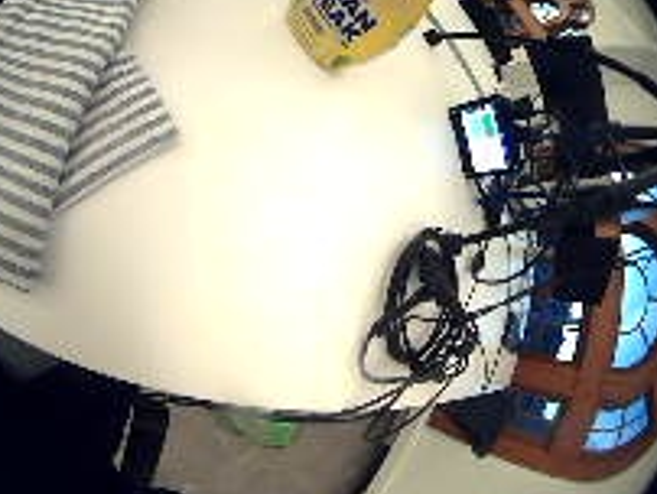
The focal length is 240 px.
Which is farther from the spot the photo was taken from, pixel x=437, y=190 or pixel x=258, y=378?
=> pixel x=437, y=190
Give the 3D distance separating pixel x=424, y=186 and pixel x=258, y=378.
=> approximately 29.5 cm
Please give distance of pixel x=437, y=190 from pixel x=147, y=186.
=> approximately 34.8 cm
